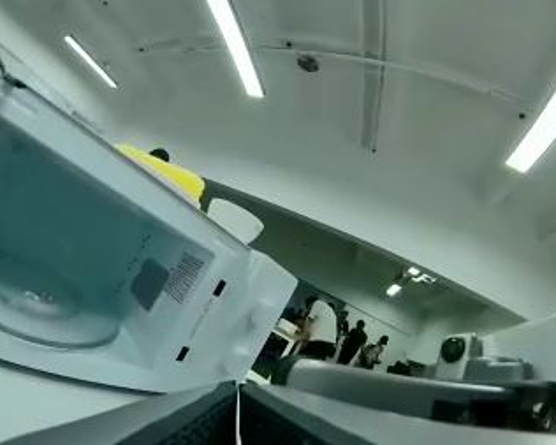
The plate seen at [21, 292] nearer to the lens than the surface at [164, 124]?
Yes.
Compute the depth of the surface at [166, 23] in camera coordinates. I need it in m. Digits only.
3.06
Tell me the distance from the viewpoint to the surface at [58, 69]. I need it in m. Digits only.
3.63
